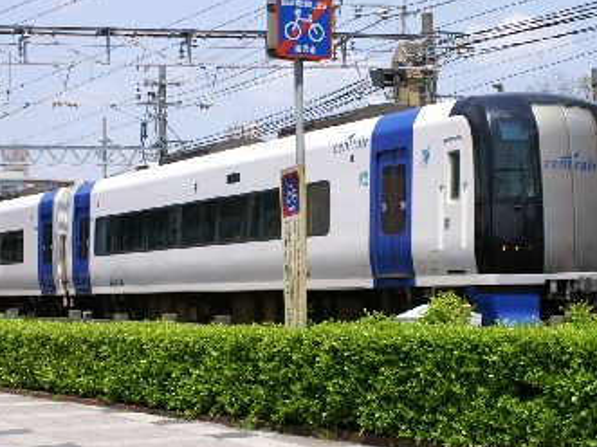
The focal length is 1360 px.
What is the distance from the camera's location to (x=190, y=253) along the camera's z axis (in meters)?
26.0

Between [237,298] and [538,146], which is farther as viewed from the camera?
[237,298]

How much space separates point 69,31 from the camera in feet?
118

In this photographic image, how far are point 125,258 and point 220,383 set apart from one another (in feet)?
52.0

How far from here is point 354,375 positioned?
1192 centimetres

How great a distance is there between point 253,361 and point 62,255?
21.0 meters

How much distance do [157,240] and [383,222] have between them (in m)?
9.22

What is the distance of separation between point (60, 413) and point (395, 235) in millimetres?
5883

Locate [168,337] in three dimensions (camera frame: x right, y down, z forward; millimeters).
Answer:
(-1419, 1252, 14846)

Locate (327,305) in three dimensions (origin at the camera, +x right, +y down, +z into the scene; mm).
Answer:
(460, 1308, 21632)

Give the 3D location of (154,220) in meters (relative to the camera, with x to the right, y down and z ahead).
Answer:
(-2.96, -0.06, 27.86)

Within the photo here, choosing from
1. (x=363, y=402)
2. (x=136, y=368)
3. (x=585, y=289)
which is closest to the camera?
(x=363, y=402)

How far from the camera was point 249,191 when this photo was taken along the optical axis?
2362 cm

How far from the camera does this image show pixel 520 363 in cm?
1028

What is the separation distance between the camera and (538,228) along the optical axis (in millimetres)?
18031

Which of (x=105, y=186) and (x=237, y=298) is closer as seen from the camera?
(x=237, y=298)

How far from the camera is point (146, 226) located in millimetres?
28267

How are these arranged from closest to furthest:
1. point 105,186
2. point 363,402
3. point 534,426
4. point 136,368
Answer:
point 534,426, point 363,402, point 136,368, point 105,186

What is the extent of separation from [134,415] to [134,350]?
2.82 feet

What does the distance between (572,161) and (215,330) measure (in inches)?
259

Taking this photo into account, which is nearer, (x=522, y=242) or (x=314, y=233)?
(x=522, y=242)

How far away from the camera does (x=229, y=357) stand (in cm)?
1375

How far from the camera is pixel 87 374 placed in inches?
655
